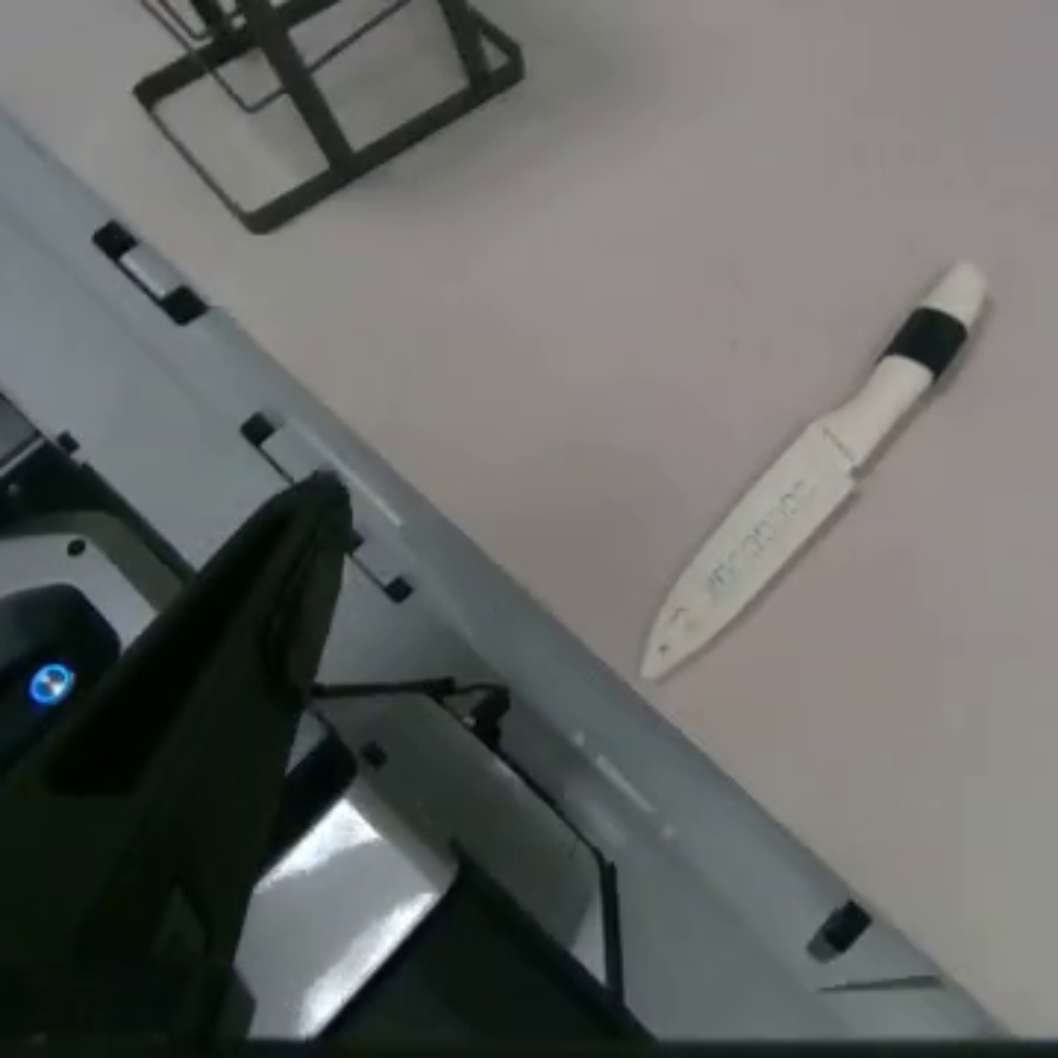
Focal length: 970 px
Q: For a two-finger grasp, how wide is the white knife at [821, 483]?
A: 2.6cm
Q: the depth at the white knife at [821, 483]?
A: 30.2cm
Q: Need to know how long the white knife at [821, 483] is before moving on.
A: 16.9cm
